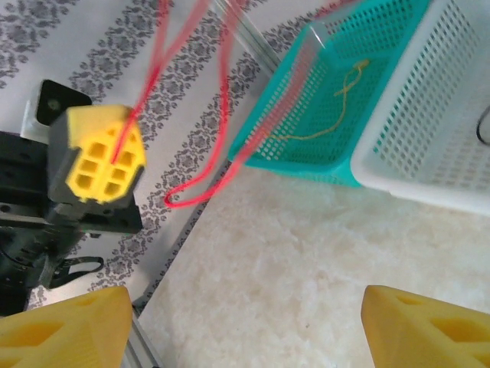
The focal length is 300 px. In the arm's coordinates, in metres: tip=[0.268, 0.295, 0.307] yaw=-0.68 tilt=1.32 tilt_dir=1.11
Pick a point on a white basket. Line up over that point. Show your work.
White basket: at (419, 151)
Going straight down, the gripper lands: below the picture
Error right in the picture ≈ 0.074 m
Error up in the picture ≈ 0.260 m
Picture right, in the arm's axes = (cos(yaw), sin(yaw)) = (cos(-0.68), sin(-0.68)) = (0.778, -0.629)
Picture up, in the arm's axes = (-sin(yaw), cos(yaw)) = (0.629, 0.778)
Move = error right × picture right + error up × picture up = 0.074 × (0.778, -0.629) + 0.260 × (0.629, 0.778) = (0.221, 0.156) m
New position = tip + move = (0.268, 0.295) + (0.221, 0.156) = (0.489, 0.451) m
Length of the move = √(0.221² + 0.156²) = 0.271 m
Lined up before the move (within 0.02 m)? 0.271 ≥ 0.02, so no
